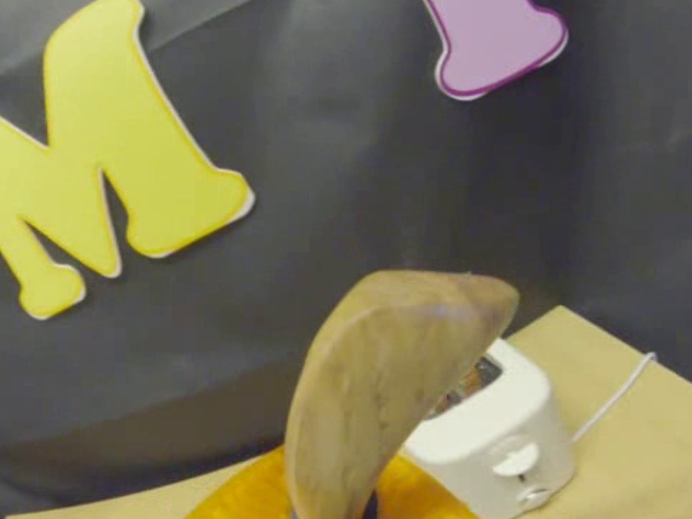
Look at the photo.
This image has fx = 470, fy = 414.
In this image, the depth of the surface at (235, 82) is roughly 38 cm.
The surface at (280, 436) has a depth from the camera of 56 cm.
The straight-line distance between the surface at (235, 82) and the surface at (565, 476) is 47 cm.
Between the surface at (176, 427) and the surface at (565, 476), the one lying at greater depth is the surface at (176, 427).
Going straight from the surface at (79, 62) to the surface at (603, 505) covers 66 cm.
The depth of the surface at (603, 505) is 30 cm.
